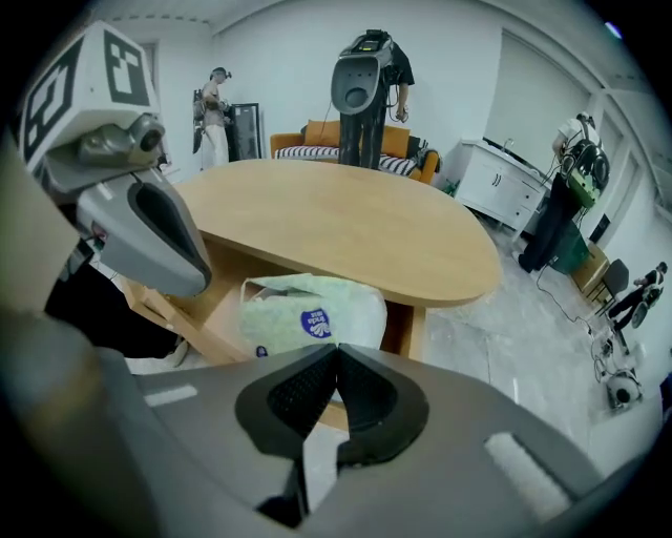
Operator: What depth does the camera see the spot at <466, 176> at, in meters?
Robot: 1.146 meters
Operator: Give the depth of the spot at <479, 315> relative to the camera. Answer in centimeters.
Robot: 63.1 centimeters
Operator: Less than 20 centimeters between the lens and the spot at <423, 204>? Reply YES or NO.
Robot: NO
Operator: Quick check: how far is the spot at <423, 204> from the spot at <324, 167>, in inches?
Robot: 13.1 inches
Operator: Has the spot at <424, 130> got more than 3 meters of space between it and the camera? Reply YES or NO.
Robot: NO
